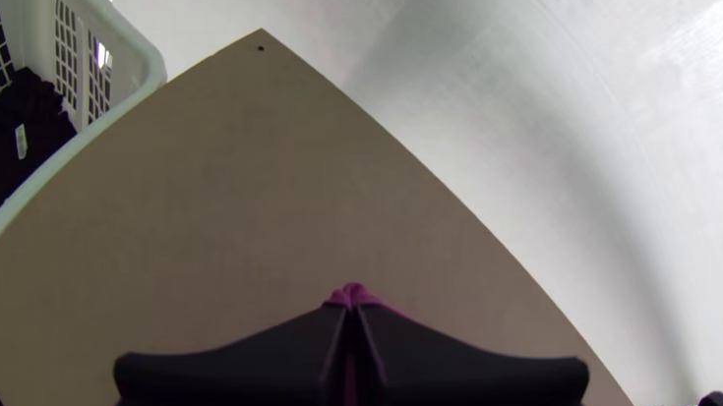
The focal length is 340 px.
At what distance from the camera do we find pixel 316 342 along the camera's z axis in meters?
0.063

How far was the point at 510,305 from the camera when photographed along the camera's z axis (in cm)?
33.6

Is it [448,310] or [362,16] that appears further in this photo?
[362,16]

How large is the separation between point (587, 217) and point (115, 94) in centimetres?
60.1

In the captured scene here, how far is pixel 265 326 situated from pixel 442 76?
301 mm

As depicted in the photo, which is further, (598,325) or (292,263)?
(598,325)

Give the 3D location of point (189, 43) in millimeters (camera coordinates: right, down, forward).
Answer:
(-267, -255, 442)

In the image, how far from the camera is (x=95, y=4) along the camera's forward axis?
23.3 cm

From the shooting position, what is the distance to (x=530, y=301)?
1.178 ft

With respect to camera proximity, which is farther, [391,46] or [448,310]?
[391,46]

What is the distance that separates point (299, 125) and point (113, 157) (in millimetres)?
160

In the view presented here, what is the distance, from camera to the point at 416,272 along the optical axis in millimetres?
290

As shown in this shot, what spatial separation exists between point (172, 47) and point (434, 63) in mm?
422

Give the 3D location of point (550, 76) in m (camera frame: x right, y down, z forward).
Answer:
(0.190, -0.129, 0.286)

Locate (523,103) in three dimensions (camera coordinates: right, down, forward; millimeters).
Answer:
(174, -108, 324)

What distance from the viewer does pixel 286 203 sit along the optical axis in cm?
25.6

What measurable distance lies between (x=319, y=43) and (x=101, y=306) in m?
0.353

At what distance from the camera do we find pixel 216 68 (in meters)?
0.272

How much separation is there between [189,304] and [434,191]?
25.0 centimetres

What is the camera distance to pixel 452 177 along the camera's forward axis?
43.9 centimetres

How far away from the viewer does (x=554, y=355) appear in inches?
13.78

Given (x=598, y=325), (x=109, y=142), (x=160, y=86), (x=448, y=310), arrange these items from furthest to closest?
(x=598, y=325), (x=448, y=310), (x=160, y=86), (x=109, y=142)

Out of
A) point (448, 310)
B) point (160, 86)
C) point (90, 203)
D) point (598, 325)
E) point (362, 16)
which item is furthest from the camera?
point (598, 325)
